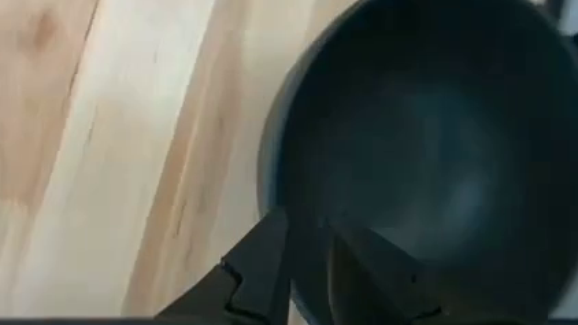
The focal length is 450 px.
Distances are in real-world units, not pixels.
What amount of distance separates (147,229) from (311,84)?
0.10 m

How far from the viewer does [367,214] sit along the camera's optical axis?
0.20 metres

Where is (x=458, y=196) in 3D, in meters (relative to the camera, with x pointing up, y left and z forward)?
(-0.016, -0.077, 0.207)

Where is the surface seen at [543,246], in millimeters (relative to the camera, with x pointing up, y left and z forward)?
(-35, -107, 193)

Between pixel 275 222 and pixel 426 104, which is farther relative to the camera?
pixel 426 104

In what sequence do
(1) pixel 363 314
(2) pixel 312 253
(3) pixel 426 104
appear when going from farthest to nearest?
(3) pixel 426 104
(2) pixel 312 253
(1) pixel 363 314

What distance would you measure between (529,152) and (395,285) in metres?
0.16

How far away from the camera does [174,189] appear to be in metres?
0.20

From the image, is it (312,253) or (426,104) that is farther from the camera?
(426,104)

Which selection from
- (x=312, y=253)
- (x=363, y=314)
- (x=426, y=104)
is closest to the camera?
(x=363, y=314)

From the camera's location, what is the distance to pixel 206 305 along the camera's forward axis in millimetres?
61

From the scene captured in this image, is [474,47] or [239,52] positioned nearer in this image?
[474,47]

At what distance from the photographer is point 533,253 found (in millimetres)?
193

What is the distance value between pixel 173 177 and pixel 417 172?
0.11 meters

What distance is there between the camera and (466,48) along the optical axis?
18.6 cm

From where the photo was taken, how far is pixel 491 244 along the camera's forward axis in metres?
0.20

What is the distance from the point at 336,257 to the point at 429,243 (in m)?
0.13

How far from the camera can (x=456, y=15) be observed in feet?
0.57

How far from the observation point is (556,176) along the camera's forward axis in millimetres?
196

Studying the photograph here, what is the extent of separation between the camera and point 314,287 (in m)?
0.16

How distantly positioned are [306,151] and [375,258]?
0.343ft

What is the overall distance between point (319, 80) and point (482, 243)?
105 mm

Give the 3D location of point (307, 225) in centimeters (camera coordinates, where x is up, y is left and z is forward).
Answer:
(-2.6, -0.7, 18.3)
